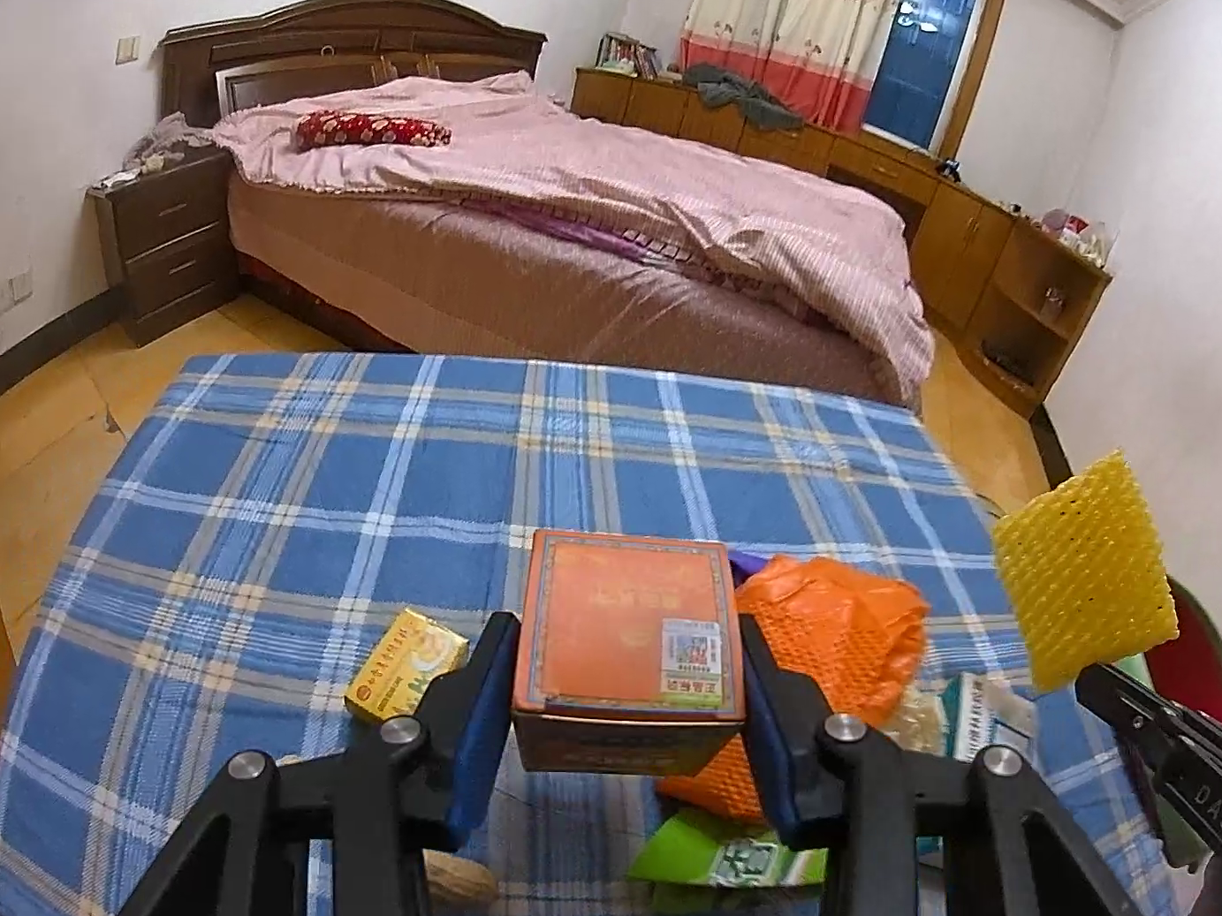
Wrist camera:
### Compared with the orange bag at (845, 626), is the orange box at (628, 677) further right or left in the photo?
left

### To sit in the horizontal centre of the image, should the yellow carton at (417, 650) move right or left?
right

### Is the orange box at (628, 677) too wide to fit between gripper fingers that open to 2.2 centimetres? Write 1 for yes and 0 for no.
1

### Imagine the robot picked up the yellow carton at (417, 650) and placed it at the orange box at (628, 677). Would it have moved the object closer to the camera or farther from the camera?
closer

### Is the orange bag at (845, 626) farther from or closer to the camera than the orange box at (628, 677)? State which.
farther

